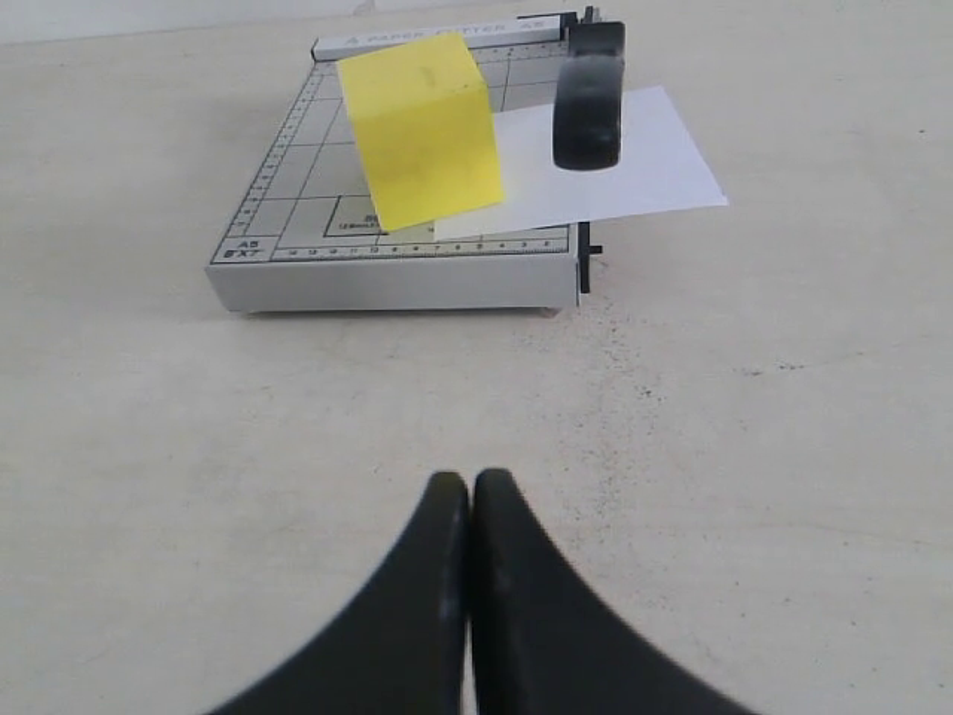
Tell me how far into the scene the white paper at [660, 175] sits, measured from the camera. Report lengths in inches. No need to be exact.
I'd say 14 in.
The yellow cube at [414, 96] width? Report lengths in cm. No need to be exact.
Close to 6 cm.
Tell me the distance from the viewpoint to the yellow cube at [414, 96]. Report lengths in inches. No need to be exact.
Maybe 12 in.
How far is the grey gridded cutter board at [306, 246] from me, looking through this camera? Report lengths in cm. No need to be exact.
About 35 cm from the camera.
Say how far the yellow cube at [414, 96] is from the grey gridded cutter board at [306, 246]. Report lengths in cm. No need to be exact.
Somewhere around 9 cm.
